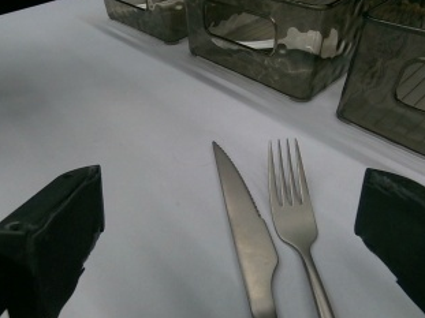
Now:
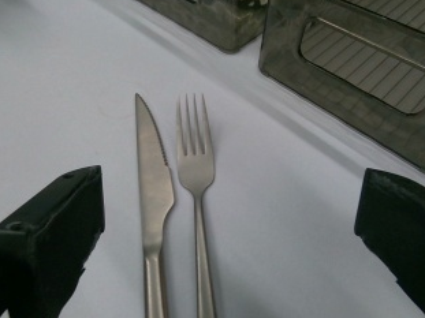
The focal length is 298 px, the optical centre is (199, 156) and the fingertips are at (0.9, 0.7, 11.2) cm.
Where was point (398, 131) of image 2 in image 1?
out of view
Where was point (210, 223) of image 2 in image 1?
[327, 286]
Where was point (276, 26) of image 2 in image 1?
[366, 72]
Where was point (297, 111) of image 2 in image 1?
[392, 158]
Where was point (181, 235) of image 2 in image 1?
[294, 301]
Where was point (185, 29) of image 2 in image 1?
[251, 80]
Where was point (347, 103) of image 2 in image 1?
out of view
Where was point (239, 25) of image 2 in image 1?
[315, 73]
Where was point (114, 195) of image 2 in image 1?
[204, 251]
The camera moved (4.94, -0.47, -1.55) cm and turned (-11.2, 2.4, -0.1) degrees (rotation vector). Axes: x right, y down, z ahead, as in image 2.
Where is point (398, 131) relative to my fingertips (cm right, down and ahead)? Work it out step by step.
Match in image 1: out of view, so can't triangulate
Depth by eye: about 17.8 cm
Right of the camera = (x - centre x) * depth / focal length = (398 - 199) * 17.8 / 298 = 11.9 cm
Down from the camera = (y - centre y) * depth / focal length = (131 - 156) * 17.8 / 298 = -1.5 cm
Offset = (right, down, depth) - fingertips = (11.9, -1.5, 17.8) - (0.9, 0.7, 11.2) = (11.0, -2.2, 6.6) cm
Would the fingertips close on that exact spot? no
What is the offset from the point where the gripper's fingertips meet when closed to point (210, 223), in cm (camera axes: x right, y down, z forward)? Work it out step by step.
Match in image 1: (327, 286)
Lens distortion: small
Corrected for the turn = (327, 286) rotated by (11.2, -2.4, 0.1) degrees = (305, 220)
Shift in x = 305 - 210 = 95 px
Pixels from centre = 305 - 199 = 106 px
Depth = (focal length * move right - pixels from centre * move ahead) / shift = (298 * 4.94 - 106 * (-1.55)) / 95 = (1472.12 - (-164.3)) / 95 = 1636.42 / 95 = 17.2 cm
Right of the camera = (x - centre x) * depth / focal length = (210 - 199) * 17.2 / 298 = 0.6 cm
Down from the camera = (y - centre y) * depth / focal length = (223 - 156) * 17.2 / 298 = 3.9 cm
Offset = (right, down, depth) - fingertips = (0.6, 3.9, 17.2) - (0.9, 0.7, 11.2) = (-0.3, 3.2, 6.0) cm
Would the fingertips close on that exact spot? no
